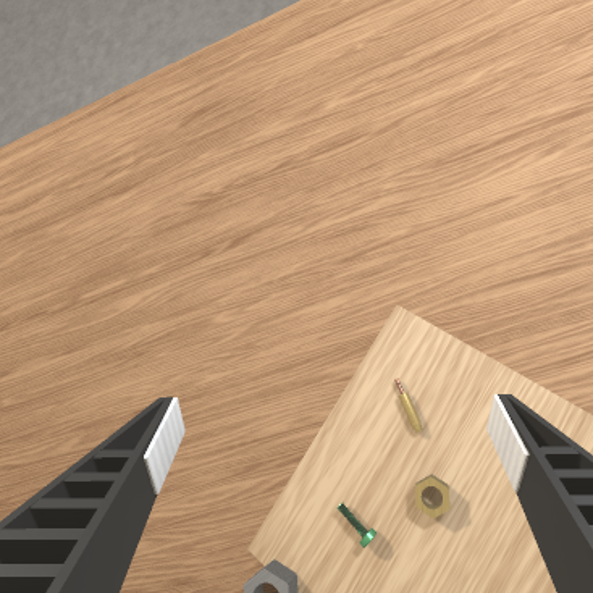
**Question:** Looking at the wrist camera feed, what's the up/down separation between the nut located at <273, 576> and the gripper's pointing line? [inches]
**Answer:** 10.7 inches down

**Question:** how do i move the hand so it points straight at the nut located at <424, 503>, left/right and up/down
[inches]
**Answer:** 2.8 inches to the right, 8.5 inches down

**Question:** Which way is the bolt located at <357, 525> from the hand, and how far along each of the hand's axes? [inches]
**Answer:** 0.8 inches to the right, 9.4 inches down, 4.9 inches forward

